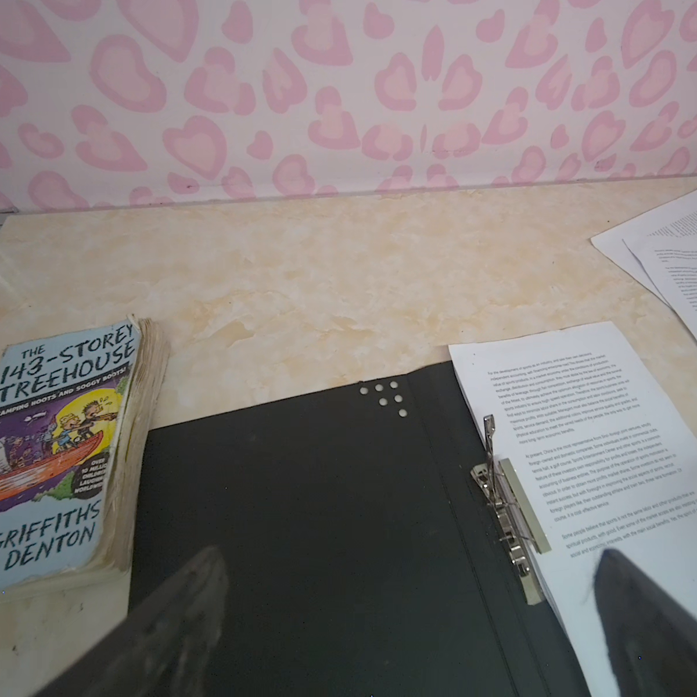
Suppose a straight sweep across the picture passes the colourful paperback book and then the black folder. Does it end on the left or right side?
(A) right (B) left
(A)
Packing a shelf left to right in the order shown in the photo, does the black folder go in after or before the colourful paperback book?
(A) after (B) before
(A)
